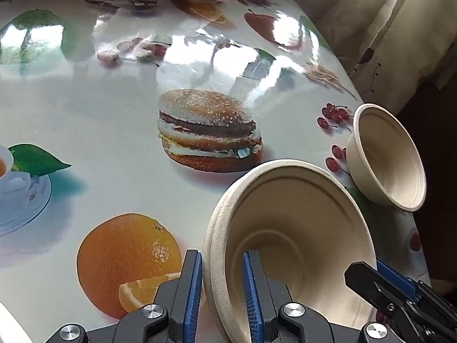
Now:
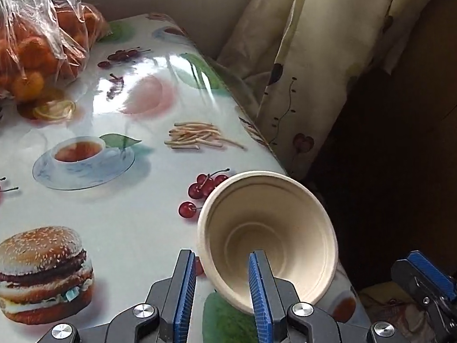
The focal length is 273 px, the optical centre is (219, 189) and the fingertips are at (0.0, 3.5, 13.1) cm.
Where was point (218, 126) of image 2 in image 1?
[336, 75]
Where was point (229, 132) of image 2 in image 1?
[343, 83]
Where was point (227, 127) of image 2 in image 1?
[342, 79]
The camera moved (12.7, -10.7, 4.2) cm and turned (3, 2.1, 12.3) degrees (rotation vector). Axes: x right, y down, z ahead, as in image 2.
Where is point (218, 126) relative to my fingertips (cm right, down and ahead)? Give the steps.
Same point in image 1: (336, 75)
Lens distortion: too large to triangulate
Depth by eye ≈ 33.7 cm
Right of the camera ≈ -0.1 cm
Down from the camera ≈ -8.0 cm
From the fingertips = (right, down, depth) − fingertips = (-0.1, -8.0, 33.7) − (0.0, 3.5, 13.1) = (-0.1, -11.5, 20.6) cm
Between the fingers? no
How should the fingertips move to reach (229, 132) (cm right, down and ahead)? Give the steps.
Same point in image 1: (343, 83)
Lens distortion: too large to triangulate
Depth by eye ≈ 33.7 cm
Right of the camera ≈ 1.2 cm
Down from the camera ≈ -7.2 cm
From the fingertips = (right, down, depth) − fingertips = (1.2, -7.2, 33.7) − (0.0, 3.5, 13.1) = (1.2, -10.7, 20.6) cm
Between the fingers? no
